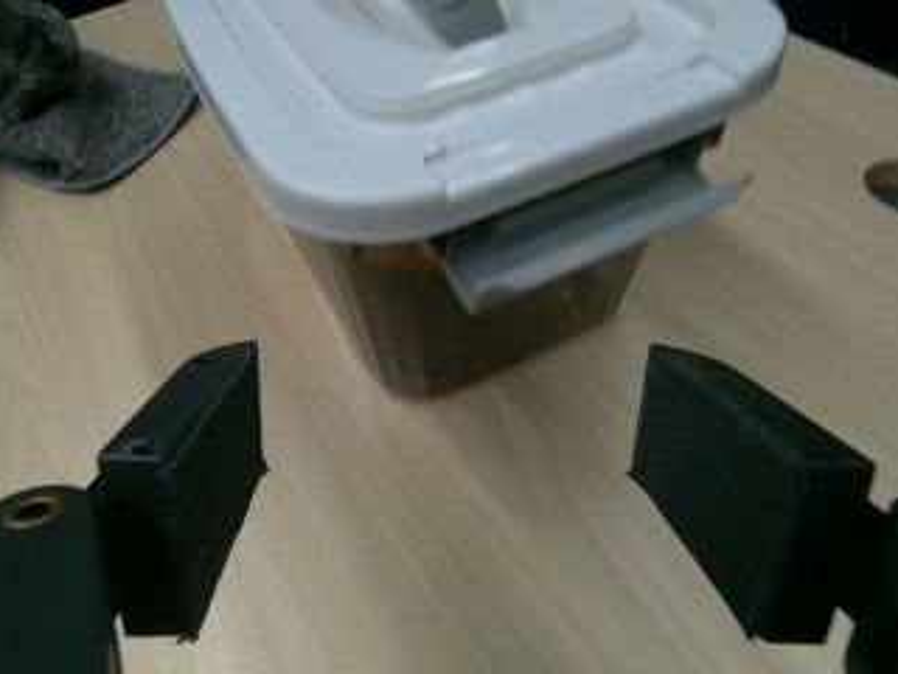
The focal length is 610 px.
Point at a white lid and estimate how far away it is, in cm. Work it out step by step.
Location: (399, 133)
Edges: (217, 120), (725, 120)
Apparent span = 725 - 217 = 508 px
True span ≈ 14.8 cm
Depth = focal length · true span / apparent span = 610 · 14.8 / 508 = 17.8 cm
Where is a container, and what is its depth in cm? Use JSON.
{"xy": [470, 136], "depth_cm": 16.5}
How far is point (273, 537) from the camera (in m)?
0.236
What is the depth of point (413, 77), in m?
0.179
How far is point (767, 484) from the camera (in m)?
0.071
